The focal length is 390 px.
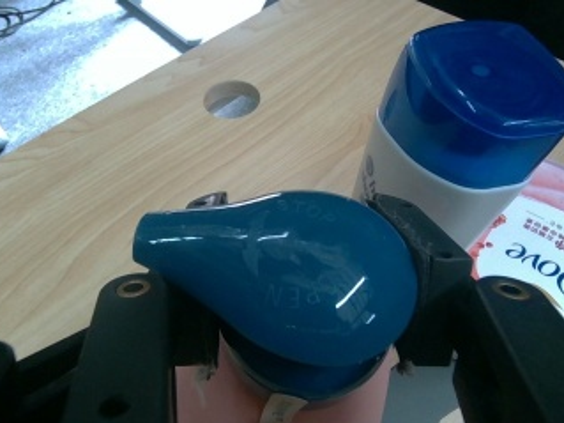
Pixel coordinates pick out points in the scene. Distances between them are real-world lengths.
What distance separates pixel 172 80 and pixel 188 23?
1.315 m

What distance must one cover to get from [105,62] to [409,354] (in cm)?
153.9

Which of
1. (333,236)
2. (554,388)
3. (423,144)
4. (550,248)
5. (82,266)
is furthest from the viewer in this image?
(82,266)

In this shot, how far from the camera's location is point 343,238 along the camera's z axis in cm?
7.6

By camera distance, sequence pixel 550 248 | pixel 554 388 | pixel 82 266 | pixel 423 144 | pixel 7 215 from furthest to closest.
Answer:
pixel 7 215 → pixel 82 266 → pixel 550 248 → pixel 423 144 → pixel 554 388

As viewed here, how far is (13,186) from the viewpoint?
0.282 metres

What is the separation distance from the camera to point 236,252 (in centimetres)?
7.5

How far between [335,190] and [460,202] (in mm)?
181

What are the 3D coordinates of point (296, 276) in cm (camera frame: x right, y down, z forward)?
(0.3, 1.2, 7.2)

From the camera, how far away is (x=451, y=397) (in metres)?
0.206

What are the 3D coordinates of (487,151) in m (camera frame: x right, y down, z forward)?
(0.047, -0.014, 0.090)

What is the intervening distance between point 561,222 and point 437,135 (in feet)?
0.420

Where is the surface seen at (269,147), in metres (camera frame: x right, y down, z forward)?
(-0.010, -0.051, 0.306)

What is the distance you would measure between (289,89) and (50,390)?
0.318 metres

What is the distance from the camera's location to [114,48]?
4.577ft

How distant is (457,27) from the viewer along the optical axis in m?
0.100

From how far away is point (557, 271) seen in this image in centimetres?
16.9

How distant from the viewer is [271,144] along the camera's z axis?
30.7 centimetres

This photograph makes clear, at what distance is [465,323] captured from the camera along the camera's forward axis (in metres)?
0.075

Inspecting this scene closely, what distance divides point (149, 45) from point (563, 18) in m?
1.278

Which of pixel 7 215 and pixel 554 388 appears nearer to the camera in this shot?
pixel 554 388

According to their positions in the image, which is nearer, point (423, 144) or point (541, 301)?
point (541, 301)

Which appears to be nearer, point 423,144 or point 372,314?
point 372,314
